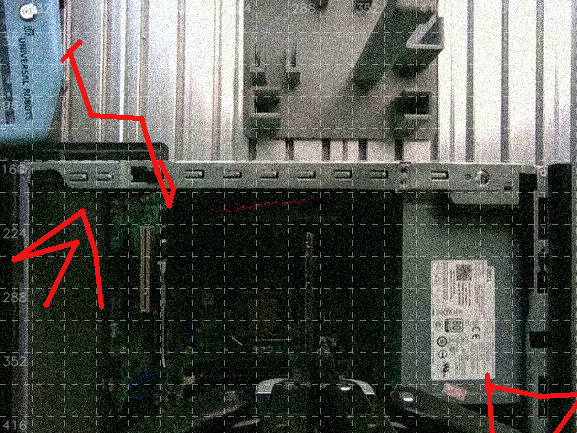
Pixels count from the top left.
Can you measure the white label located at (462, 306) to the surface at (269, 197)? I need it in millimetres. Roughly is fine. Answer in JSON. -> {"result_mm": 142}
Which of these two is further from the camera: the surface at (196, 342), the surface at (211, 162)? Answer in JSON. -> {"result": "surface at (196, 342)"}
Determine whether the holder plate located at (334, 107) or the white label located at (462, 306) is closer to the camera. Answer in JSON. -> {"result": "white label"}
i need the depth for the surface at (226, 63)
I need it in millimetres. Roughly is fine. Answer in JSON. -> {"result_mm": 380}
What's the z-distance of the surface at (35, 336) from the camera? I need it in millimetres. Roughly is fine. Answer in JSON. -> {"result_mm": 236}
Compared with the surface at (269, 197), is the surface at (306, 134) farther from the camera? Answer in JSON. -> {"result": true}
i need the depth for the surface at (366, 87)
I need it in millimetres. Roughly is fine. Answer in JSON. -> {"result_mm": 378}
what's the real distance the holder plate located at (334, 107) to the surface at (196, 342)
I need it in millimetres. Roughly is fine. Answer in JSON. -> {"result_mm": 282}
